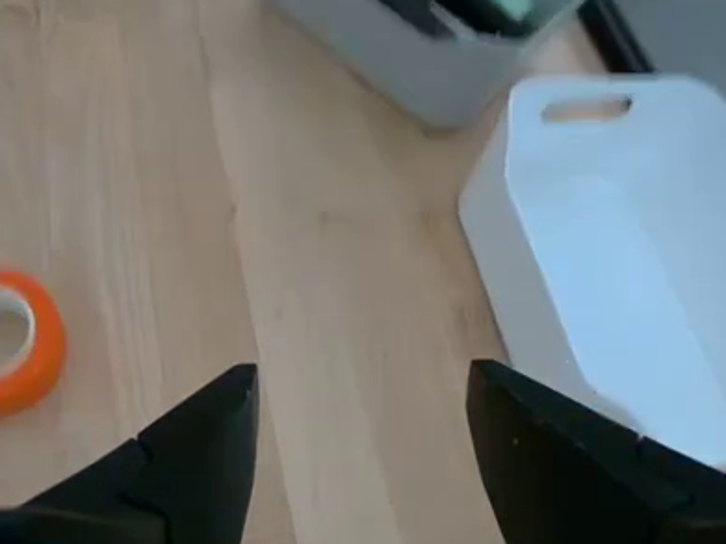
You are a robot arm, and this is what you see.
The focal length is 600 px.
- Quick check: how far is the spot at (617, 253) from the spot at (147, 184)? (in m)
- 0.281 metres
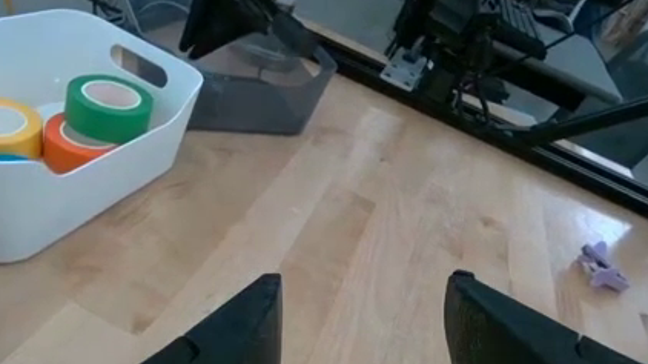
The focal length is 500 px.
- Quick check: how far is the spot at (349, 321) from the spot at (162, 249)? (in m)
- 0.138 metres
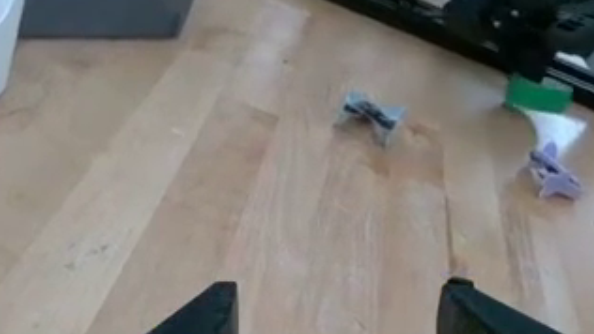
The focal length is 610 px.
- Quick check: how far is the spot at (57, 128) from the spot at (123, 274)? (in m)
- 0.120 metres
